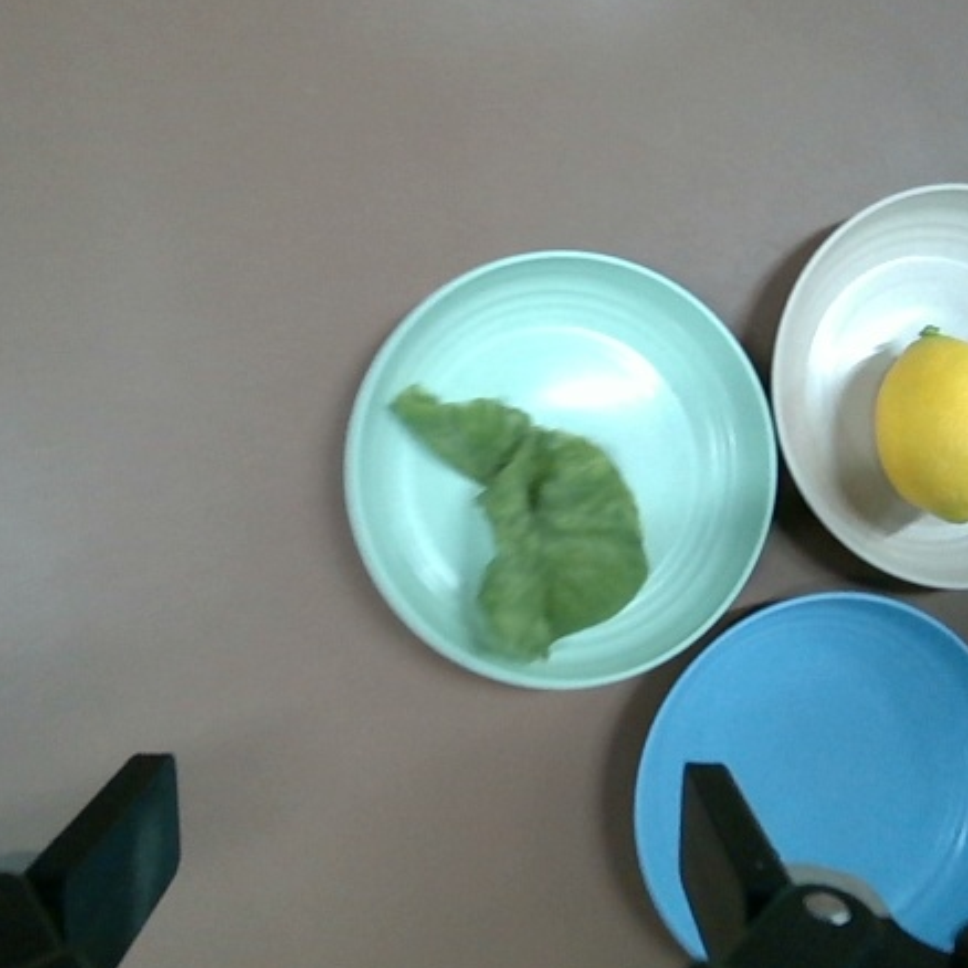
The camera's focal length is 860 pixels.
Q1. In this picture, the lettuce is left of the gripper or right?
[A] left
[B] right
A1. B

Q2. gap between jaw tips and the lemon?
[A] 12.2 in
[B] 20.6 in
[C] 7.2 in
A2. A

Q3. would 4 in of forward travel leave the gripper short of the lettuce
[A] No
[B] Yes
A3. B

